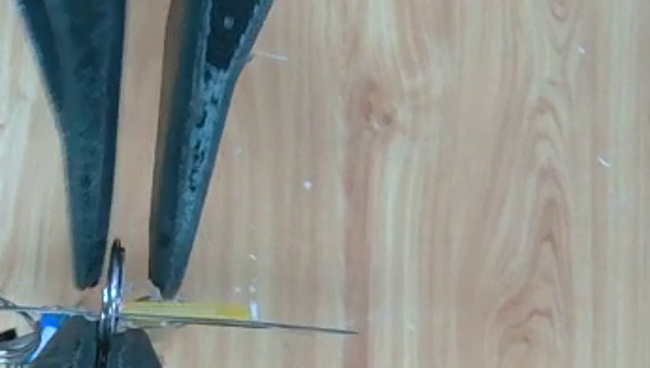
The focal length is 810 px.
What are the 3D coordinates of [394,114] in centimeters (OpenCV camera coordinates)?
(3.3, -3.6, 45.0)

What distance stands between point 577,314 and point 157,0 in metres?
0.278

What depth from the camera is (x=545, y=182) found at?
477 millimetres

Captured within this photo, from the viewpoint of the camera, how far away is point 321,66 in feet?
1.440

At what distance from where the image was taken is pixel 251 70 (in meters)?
0.423

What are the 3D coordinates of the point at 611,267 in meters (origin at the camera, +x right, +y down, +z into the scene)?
(0.151, 0.047, 0.483)

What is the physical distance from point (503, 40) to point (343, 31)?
0.308 feet

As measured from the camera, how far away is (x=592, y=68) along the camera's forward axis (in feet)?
1.650

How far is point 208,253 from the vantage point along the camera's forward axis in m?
0.396

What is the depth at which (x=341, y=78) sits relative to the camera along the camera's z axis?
0.442 metres

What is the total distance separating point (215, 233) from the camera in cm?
40.0

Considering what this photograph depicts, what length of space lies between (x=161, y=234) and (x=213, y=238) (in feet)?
0.878

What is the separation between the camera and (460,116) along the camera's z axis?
0.465 meters

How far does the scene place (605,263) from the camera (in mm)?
482

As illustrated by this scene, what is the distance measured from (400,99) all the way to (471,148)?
0.047 m

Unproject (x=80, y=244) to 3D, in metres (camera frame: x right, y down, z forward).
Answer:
(-0.040, 0.010, 0.127)

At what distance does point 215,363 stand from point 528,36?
254mm
